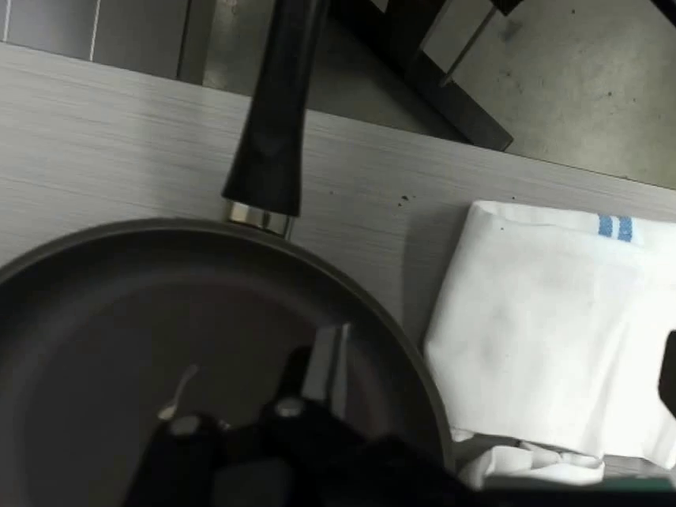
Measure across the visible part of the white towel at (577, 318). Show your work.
Physical size: about 15.8 cm
Endpoints: (557, 446), (595, 214)
Size in the image = sqrt((595 - 557)^2 + (446 - 214)^2) = 235 px
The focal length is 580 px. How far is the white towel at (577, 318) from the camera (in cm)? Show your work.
Distance from the camera = focal length * physical size / size in the image = 580 * 15.8 / 235 = 39.0 cm
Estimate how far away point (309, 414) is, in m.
0.115
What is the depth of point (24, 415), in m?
0.366
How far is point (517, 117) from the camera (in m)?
1.235
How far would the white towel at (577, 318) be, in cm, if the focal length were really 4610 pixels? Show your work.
Distance from the camera = focal length * physical size / size in the image = 4610 * 15.8 / 235 = 309.9 cm
